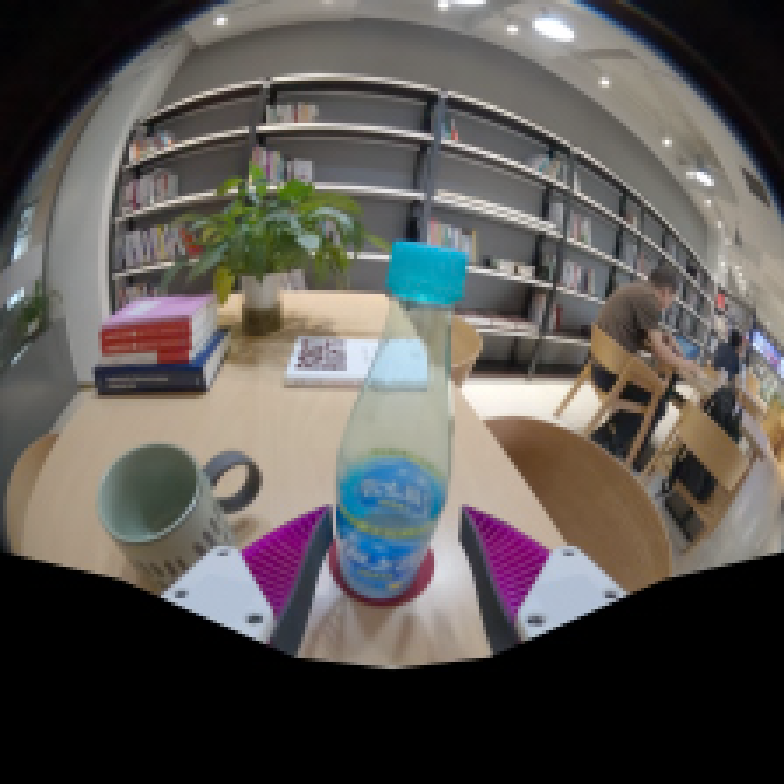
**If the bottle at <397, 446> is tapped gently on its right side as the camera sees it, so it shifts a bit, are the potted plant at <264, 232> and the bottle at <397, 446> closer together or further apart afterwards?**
Closer together

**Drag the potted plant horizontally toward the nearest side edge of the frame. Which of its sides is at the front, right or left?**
Left

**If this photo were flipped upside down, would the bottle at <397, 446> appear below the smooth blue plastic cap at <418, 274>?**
No

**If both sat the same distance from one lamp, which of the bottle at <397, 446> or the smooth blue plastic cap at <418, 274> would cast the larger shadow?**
The bottle

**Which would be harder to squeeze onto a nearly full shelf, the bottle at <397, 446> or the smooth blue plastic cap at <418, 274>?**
The bottle

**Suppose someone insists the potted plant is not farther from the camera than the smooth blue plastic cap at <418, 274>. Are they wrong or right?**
Wrong

